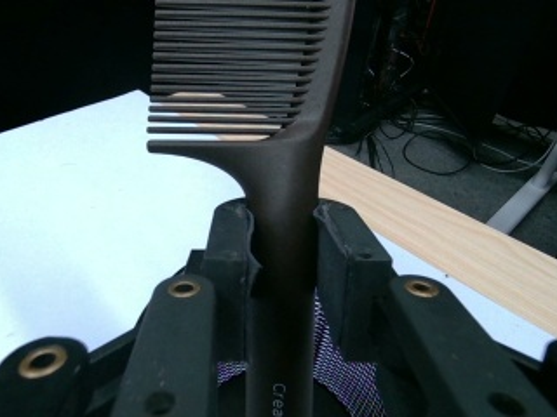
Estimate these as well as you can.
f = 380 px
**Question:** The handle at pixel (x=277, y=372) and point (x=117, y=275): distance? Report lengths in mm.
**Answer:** around 185 mm

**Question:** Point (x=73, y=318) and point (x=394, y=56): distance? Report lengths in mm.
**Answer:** around 1661 mm

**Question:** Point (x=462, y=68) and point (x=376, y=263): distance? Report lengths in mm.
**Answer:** around 1674 mm

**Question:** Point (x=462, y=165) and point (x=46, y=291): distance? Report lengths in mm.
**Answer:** around 1545 mm

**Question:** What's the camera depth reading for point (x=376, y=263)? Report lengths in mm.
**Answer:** around 70 mm

